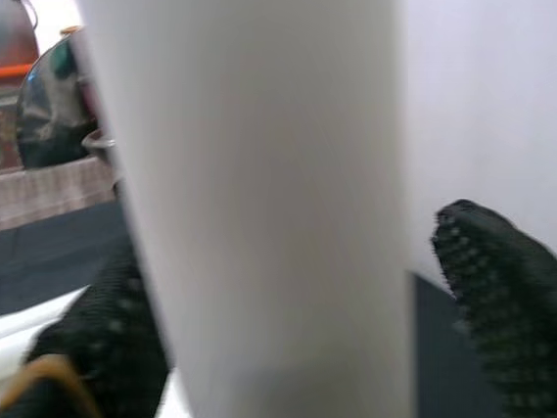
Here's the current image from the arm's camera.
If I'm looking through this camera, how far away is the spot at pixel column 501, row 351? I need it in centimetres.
6.9cm
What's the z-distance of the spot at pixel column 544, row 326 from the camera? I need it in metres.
0.062m
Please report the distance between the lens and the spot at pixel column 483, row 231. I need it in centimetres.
7.9cm
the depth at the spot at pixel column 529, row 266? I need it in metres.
0.067m
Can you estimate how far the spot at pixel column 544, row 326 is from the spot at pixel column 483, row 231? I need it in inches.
0.9in
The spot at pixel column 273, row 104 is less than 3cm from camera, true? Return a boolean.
false
